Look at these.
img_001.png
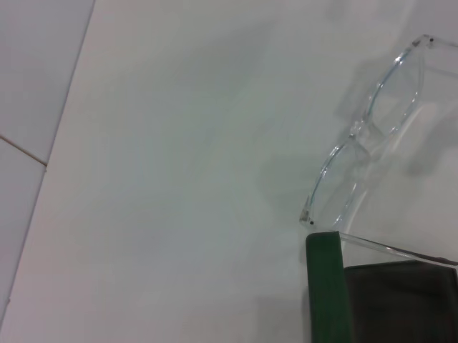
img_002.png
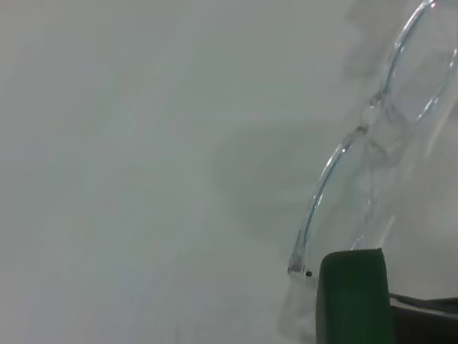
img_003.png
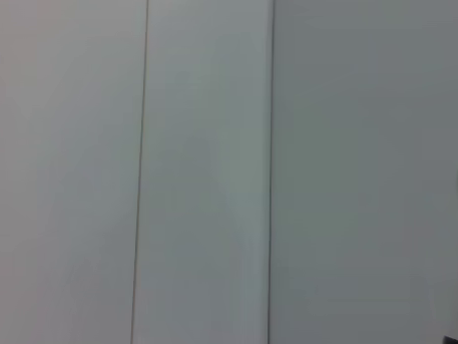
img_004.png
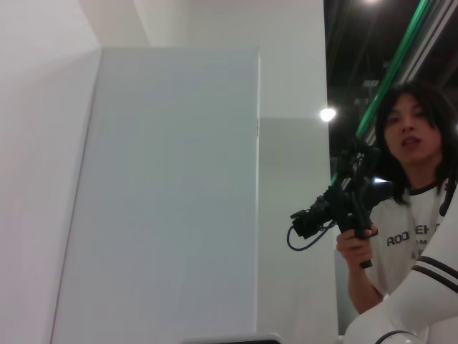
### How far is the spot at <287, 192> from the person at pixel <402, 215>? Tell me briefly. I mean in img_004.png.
962 millimeters or so.

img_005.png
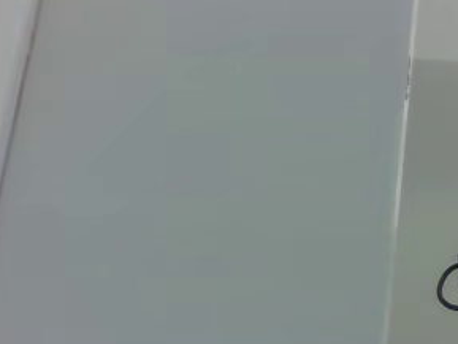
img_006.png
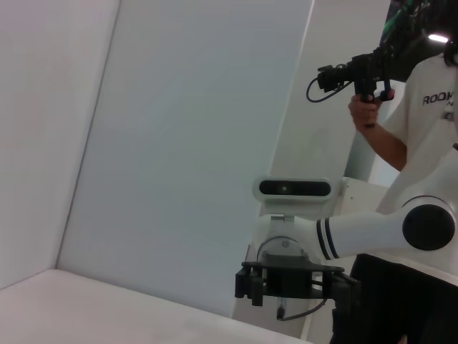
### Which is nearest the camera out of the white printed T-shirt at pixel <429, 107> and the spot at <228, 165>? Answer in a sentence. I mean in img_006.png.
It looks like the spot at <228, 165> is nearer.

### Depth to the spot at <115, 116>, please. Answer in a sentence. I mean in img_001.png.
I'd say 462 millimeters.

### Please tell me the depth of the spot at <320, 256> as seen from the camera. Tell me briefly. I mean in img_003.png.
Roughly 1026 millimeters from the viewpoint.

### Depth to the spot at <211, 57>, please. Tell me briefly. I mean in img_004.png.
Close to 1074 millimeters.

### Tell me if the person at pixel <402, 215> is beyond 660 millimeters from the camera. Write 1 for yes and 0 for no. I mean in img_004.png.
1

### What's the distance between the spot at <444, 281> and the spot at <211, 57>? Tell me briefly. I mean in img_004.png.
Best guess: 715 millimeters.

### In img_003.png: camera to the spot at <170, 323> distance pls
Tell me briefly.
About 803 millimeters from the camera.

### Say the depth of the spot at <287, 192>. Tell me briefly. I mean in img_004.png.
Roughly 2113 millimeters.

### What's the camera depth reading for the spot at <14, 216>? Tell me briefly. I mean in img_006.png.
About 727 millimeters.

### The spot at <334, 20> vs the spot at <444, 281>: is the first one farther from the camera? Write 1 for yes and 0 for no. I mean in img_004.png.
1

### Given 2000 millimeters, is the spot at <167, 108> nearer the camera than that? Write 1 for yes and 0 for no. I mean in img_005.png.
1

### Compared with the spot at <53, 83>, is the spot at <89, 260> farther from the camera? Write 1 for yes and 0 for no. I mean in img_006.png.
1

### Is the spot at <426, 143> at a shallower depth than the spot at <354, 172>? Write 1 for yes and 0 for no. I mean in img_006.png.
1

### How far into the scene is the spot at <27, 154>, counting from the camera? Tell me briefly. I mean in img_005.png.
973 millimeters.

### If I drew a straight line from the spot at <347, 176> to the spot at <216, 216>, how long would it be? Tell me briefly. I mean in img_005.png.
About 133 millimeters, straight-line.

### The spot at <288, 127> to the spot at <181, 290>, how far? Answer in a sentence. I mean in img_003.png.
That's roughly 400 millimeters.

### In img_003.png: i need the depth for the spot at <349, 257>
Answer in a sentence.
The spot at <349, 257> sits about 1004 millimeters away.

